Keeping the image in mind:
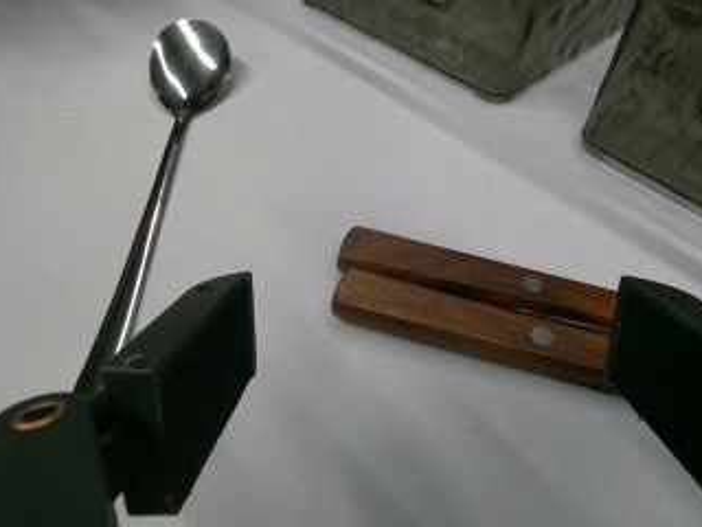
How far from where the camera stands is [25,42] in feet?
0.858

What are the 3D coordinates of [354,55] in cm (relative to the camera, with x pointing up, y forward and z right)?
(10.5, 24.1, 0.2)

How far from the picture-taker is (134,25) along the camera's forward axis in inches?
10.60

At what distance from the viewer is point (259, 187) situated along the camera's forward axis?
18.5cm

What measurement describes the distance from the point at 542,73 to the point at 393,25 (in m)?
0.076

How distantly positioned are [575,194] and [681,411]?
0.394ft

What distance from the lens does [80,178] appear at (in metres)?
0.193

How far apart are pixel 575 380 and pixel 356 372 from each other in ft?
0.203

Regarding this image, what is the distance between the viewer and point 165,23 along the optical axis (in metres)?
0.269

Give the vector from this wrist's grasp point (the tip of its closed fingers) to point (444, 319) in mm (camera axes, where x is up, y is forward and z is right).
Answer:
(-10, 24, 10)

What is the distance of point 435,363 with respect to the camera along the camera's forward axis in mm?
137

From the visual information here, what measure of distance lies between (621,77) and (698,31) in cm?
2.8

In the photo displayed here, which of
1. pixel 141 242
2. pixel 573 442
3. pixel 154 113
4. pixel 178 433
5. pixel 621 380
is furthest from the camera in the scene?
pixel 154 113

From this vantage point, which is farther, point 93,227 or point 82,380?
point 93,227

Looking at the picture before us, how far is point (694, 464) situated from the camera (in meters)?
0.070

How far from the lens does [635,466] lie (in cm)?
11.6

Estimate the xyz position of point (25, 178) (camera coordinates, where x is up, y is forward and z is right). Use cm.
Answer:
(3.3, 19.4, -12.7)

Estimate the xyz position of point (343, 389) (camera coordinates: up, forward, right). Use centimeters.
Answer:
(-3.5, 13.4, -0.2)

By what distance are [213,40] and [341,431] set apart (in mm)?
186

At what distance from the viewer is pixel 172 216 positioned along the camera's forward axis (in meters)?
0.178

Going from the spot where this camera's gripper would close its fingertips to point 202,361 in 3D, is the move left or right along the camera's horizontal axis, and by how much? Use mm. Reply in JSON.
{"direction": "left", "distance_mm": 38}

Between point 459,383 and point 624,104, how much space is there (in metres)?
0.121

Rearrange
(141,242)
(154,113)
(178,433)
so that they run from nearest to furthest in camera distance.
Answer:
(178,433) → (141,242) → (154,113)

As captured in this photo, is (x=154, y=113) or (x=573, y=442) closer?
(x=573, y=442)

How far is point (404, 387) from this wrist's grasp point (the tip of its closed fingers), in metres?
0.035

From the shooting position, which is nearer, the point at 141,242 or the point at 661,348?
the point at 661,348

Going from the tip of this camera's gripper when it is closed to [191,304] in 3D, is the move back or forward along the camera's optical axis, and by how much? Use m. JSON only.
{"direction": "back", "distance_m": 0.032}
